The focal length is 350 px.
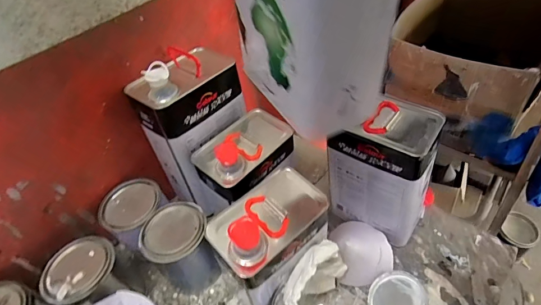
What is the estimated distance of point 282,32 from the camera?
310mm

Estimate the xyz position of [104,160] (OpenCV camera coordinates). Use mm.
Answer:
(-287, 13, 652)

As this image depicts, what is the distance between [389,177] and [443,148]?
0.51 metres

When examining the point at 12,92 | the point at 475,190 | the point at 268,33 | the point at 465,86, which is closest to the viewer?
the point at 268,33

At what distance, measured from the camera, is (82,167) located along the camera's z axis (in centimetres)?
62.8

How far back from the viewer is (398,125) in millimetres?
507

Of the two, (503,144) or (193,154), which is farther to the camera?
(503,144)

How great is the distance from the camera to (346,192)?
2.069 ft

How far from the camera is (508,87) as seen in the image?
705 millimetres

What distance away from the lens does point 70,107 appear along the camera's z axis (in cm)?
57.2

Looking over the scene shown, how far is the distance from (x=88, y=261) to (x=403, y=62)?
76.8 cm

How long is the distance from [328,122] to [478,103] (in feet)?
2.00

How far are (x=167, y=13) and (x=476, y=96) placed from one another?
0.69 m

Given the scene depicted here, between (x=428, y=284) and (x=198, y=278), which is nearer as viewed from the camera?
(x=428, y=284)

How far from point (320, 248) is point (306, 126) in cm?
24.2

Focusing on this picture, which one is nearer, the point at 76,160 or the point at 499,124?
the point at 76,160

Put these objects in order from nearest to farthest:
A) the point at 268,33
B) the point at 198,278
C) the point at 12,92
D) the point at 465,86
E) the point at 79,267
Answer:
the point at 268,33 < the point at 12,92 < the point at 79,267 < the point at 198,278 < the point at 465,86

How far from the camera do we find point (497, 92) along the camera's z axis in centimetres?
72.4

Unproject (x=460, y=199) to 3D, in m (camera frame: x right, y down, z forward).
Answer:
(0.670, 0.164, 1.176)

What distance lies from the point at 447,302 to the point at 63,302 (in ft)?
1.94

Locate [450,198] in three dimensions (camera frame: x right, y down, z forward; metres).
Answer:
(0.634, 0.162, 1.176)

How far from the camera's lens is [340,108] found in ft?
1.15

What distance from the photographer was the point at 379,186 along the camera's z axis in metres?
0.56
